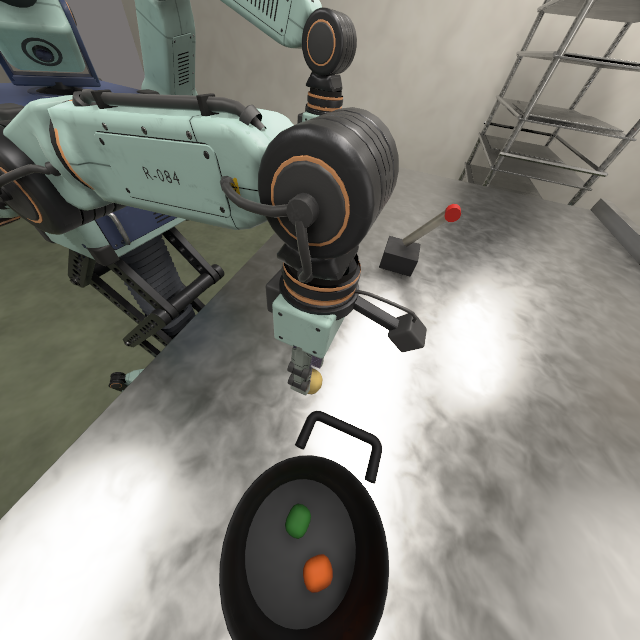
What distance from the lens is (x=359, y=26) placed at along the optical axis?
258.4 centimetres

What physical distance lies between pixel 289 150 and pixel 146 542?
570mm

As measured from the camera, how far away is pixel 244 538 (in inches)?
15.19

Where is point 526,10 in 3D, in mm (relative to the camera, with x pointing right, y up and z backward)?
(1831, 2744, -2194)

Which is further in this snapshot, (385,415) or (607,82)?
(607,82)

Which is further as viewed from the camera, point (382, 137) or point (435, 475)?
point (435, 475)

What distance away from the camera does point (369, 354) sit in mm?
662

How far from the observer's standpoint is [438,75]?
2638mm

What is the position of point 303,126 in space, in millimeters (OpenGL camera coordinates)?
(-7, 87, -111)

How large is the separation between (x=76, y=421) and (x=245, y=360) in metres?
1.318

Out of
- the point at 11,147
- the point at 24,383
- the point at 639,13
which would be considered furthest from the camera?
the point at 639,13

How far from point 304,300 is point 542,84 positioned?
2.236 m

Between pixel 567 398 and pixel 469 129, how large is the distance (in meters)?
3.438

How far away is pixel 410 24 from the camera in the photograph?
246.3cm

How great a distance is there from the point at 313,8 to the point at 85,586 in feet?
2.938

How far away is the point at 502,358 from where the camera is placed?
0.697 m

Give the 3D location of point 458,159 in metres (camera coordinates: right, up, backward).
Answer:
(1.717, 1.990, -3.069)

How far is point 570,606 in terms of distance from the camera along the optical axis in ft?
1.272

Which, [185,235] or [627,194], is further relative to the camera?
[627,194]

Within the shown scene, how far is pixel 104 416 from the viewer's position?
0.500 meters

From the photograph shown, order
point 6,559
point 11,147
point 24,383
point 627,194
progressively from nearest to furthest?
point 11,147 < point 6,559 < point 24,383 < point 627,194

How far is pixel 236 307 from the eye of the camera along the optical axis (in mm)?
724

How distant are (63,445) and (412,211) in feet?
6.782
